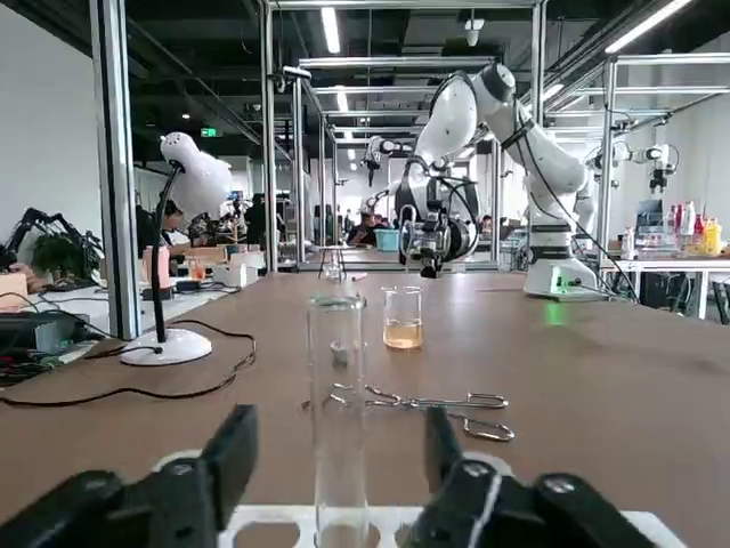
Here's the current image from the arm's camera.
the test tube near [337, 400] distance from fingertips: 1.0 cm
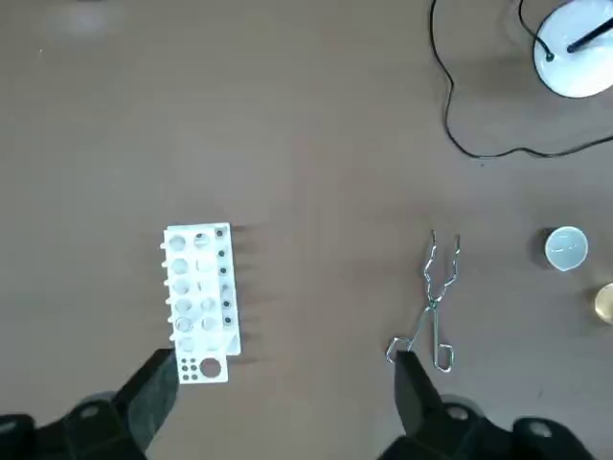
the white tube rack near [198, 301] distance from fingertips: 39.0 cm
